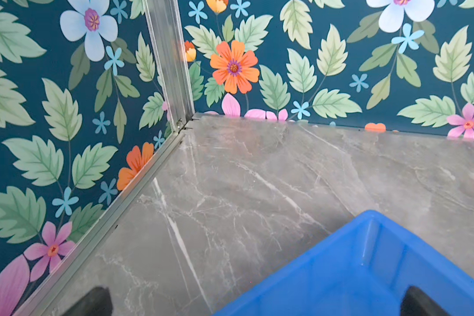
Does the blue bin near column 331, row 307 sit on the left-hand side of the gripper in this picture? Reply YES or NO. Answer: NO.
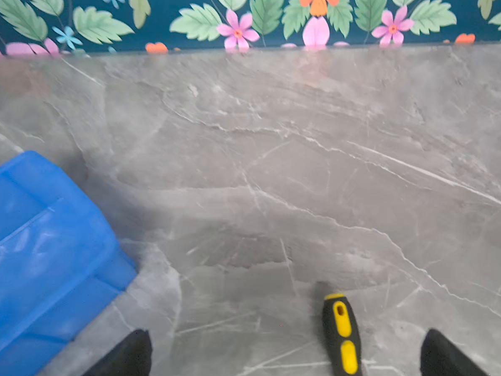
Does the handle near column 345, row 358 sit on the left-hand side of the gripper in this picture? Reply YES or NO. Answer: NO.
